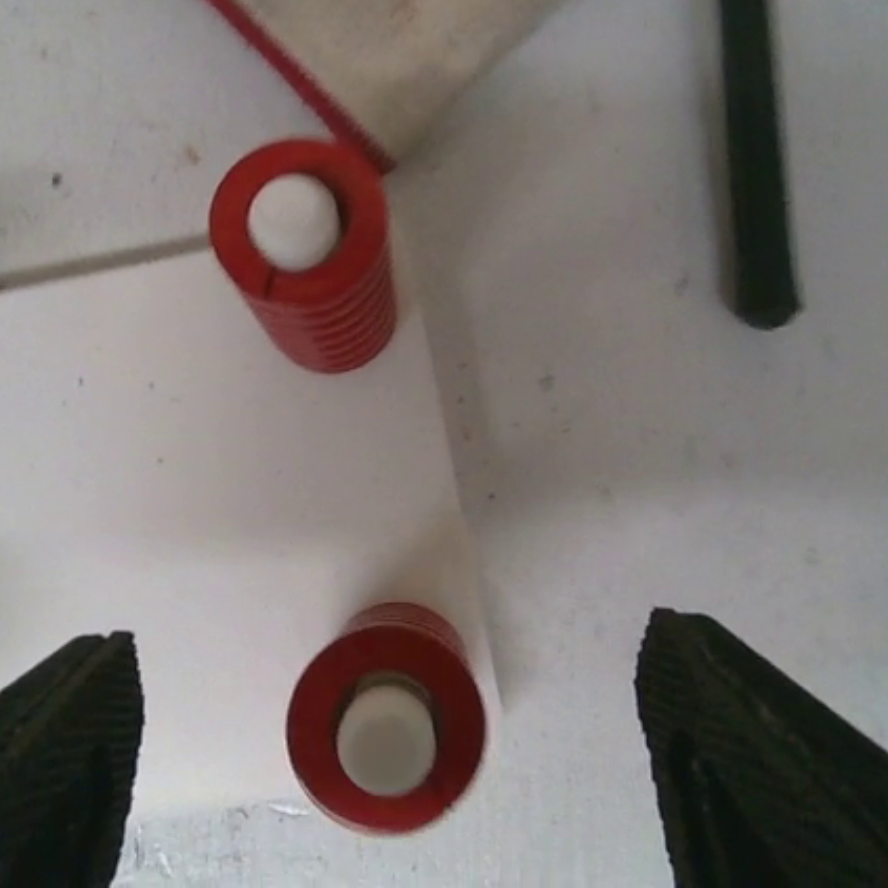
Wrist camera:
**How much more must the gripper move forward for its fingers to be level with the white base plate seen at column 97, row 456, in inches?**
3.4

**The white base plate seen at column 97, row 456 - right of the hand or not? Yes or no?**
no

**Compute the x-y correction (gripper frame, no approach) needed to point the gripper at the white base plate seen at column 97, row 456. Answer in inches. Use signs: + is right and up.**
-2.6, -1.1

